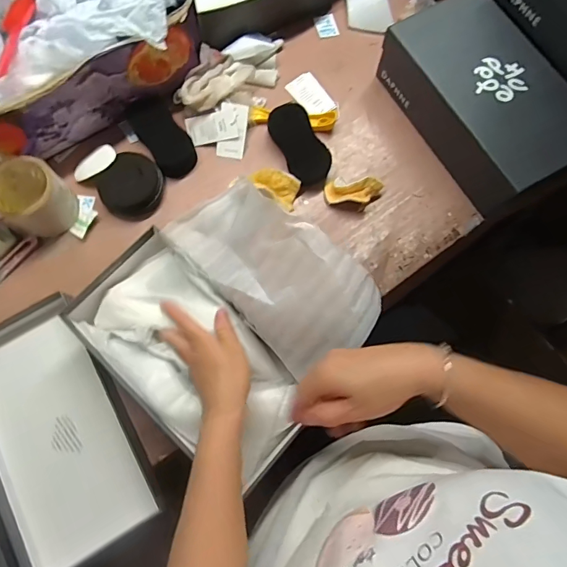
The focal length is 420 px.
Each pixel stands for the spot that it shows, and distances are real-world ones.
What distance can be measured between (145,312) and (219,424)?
0.559 feet

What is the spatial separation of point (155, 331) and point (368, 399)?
10.40 inches

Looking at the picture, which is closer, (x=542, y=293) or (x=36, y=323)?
(x=36, y=323)

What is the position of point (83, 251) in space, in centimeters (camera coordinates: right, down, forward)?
(-28.9, -4.6, 59.1)

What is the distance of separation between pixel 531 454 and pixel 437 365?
11.6 centimetres

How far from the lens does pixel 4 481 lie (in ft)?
1.699

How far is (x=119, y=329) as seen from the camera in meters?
0.508

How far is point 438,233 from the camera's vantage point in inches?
24.13

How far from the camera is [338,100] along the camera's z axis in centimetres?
67.4

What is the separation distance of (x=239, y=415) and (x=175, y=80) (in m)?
0.494

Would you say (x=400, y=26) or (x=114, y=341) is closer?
(x=114, y=341)

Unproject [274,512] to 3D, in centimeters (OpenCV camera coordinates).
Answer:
(-1.1, 25.3, 48.3)

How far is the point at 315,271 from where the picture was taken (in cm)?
44.4

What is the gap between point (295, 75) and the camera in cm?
67.3

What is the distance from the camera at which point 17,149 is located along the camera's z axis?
54.7cm

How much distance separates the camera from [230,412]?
433 mm

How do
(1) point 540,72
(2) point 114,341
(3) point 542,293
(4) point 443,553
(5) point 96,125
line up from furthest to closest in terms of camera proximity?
(3) point 542,293 > (5) point 96,125 > (1) point 540,72 > (2) point 114,341 > (4) point 443,553

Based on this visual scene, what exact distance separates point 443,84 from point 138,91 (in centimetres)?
43.4

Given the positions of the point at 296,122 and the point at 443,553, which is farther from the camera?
the point at 296,122

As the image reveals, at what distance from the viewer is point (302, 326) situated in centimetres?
45.9

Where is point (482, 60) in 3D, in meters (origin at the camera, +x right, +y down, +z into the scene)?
(0.273, -0.309, 0.571)

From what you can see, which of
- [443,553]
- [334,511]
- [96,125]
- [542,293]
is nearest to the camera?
[443,553]

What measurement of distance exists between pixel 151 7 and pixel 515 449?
623 millimetres
